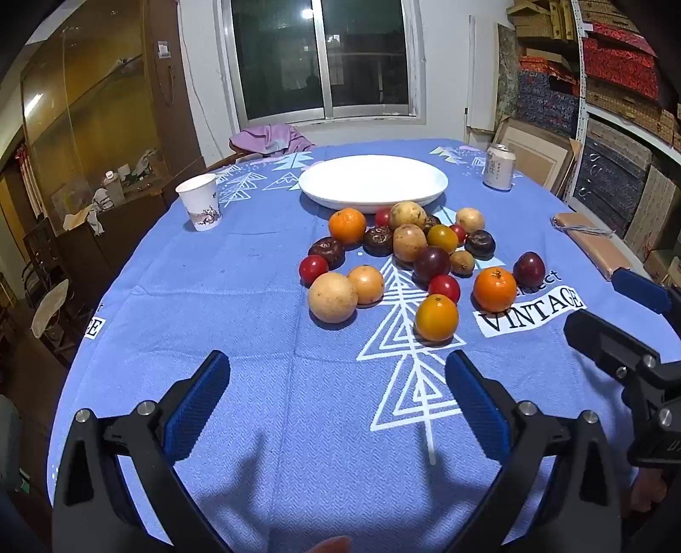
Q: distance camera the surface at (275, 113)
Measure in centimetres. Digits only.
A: 137.4
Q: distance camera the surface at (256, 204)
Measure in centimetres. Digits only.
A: 45.6
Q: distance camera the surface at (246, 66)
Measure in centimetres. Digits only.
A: 113.3
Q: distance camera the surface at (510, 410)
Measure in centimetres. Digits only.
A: 6.2
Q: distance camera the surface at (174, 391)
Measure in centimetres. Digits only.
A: 7.2
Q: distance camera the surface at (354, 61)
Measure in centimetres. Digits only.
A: 116.7
